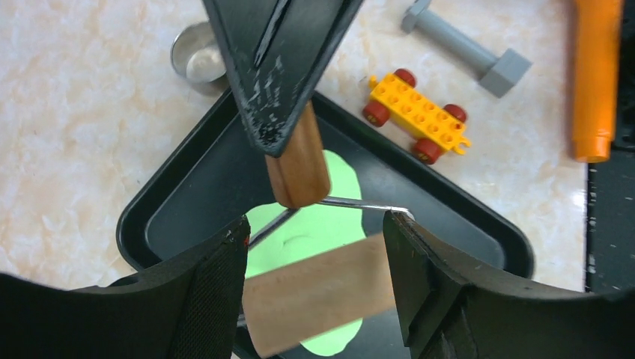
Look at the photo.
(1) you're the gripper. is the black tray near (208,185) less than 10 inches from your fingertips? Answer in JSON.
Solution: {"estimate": true}
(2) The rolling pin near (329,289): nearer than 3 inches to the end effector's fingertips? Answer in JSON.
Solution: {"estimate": true}
